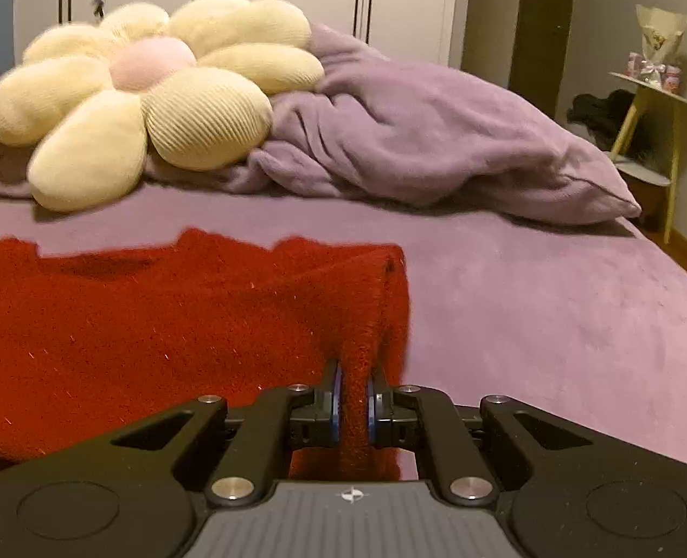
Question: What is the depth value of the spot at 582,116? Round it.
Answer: About 66 inches

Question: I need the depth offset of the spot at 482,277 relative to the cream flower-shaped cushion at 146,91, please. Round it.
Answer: About -7 inches

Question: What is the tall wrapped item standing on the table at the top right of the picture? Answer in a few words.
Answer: A small bouquet of flowers

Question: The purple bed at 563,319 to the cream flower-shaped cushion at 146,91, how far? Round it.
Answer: About 22 inches

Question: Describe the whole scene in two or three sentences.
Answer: A black gripper is holding the edge of a fuzzy red piece of fabric on a purple bed. Behind it are a cream flower-shaped cushion with a pink middle and a crumpled purple blanket. A small table with a wrapped bouquet stands in the background on the right.

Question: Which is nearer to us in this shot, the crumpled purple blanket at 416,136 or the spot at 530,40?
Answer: The crumpled purple blanket at 416,136

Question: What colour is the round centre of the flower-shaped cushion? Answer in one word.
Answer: Pink

